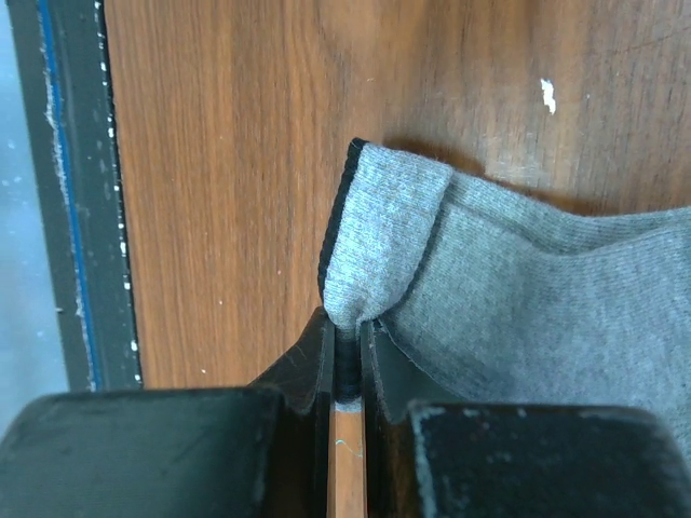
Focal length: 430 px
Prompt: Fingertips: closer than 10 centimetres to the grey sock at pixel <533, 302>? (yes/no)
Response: Yes

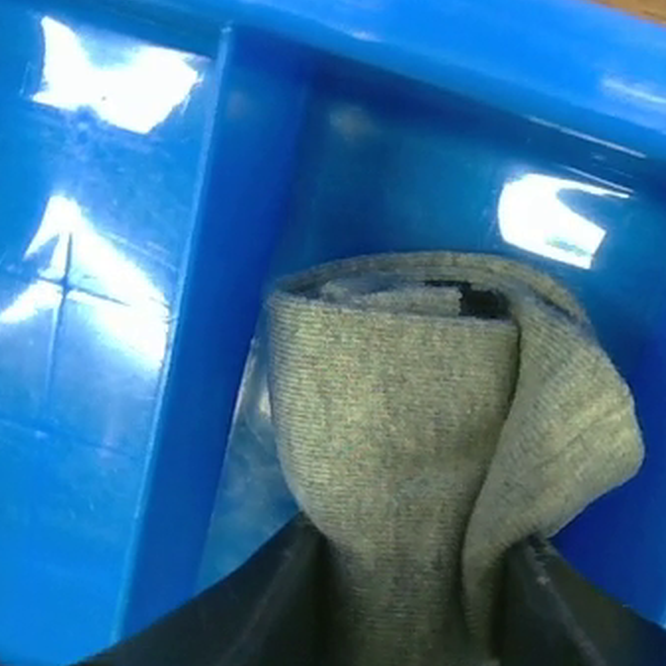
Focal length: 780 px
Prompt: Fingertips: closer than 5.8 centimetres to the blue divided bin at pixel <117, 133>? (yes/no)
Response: No

